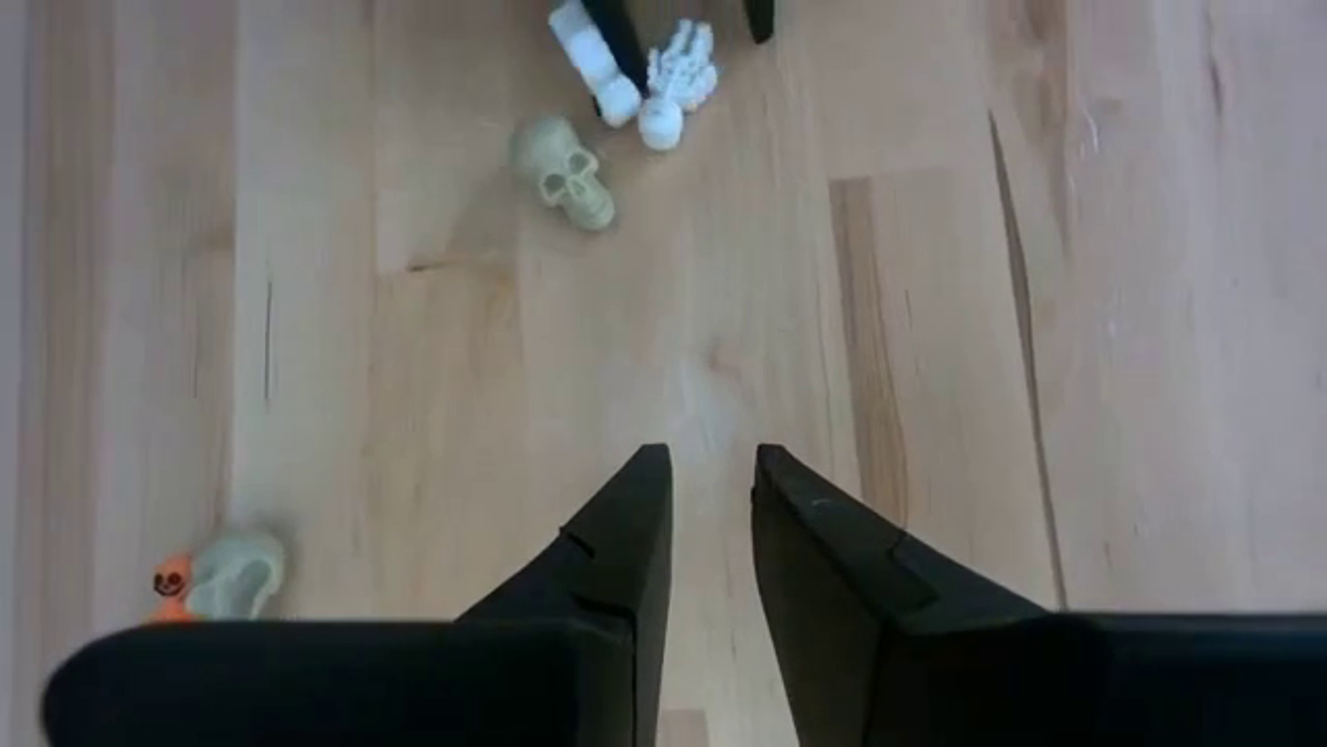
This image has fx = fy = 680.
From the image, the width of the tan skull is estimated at 1.7 cm.
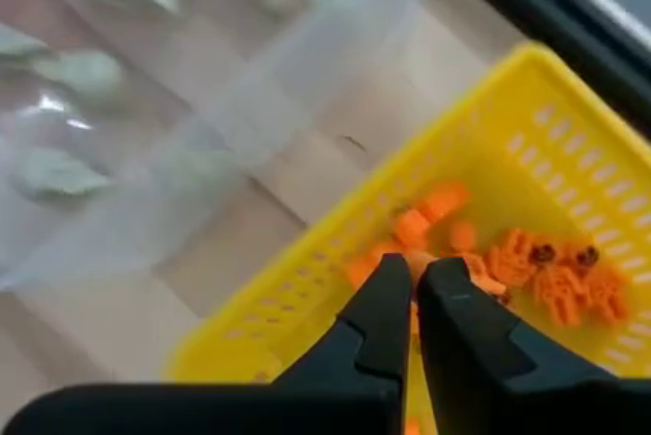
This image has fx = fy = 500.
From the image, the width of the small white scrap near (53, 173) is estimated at 1.7 cm.
